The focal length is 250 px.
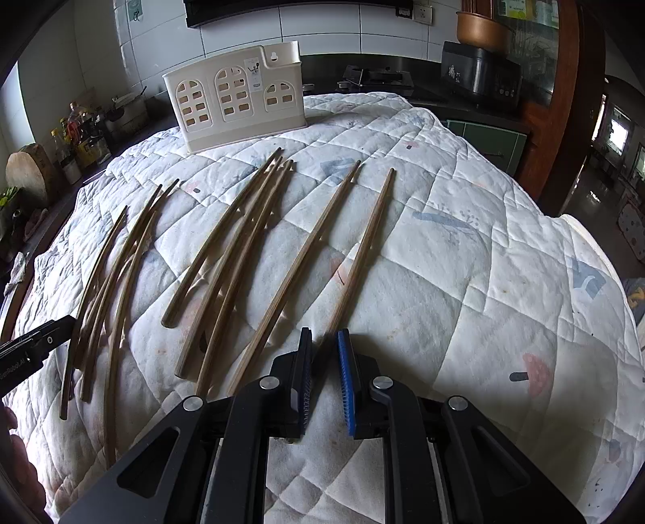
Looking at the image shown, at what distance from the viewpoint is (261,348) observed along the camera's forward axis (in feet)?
0.421

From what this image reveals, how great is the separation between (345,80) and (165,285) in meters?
0.984

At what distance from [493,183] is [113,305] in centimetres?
39.0

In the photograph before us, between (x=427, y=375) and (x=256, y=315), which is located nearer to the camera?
(x=427, y=375)

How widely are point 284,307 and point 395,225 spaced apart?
0.103 meters

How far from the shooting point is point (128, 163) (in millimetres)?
361

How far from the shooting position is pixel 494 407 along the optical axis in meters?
0.093

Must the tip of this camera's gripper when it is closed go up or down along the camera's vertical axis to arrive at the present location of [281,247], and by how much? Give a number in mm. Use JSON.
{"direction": "up", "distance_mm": 56}

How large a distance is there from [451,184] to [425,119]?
0.731 ft

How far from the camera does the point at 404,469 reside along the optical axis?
0.041 meters

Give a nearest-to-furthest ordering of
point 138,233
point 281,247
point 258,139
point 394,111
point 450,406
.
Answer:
1. point 450,406
2. point 281,247
3. point 138,233
4. point 258,139
5. point 394,111

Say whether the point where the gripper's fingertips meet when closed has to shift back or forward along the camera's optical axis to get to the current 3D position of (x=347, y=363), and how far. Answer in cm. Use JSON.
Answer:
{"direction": "back", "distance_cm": 4.0}

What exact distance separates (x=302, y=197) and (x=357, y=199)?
0.156 ft

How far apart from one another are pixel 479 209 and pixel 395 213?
0.285ft

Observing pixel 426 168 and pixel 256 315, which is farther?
pixel 426 168

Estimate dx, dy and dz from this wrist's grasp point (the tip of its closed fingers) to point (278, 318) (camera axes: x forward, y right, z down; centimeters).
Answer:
(1.0, -2.6, -1.1)

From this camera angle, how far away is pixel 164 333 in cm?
13.3

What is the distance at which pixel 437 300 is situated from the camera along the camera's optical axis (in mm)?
139

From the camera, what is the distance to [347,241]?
174mm

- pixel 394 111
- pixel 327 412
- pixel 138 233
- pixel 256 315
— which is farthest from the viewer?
pixel 394 111

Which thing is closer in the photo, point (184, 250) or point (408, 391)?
point (408, 391)

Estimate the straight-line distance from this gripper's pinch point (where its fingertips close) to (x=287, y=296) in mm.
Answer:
36

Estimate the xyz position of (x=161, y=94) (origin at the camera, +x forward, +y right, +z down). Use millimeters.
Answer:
(699, -707, -792)

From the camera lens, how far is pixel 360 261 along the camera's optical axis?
0.518 ft

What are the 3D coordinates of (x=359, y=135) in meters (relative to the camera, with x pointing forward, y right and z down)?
(0.296, 0.052, -0.189)

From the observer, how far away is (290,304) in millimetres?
145

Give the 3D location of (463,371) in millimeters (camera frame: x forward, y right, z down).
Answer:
(110, 76, 52)
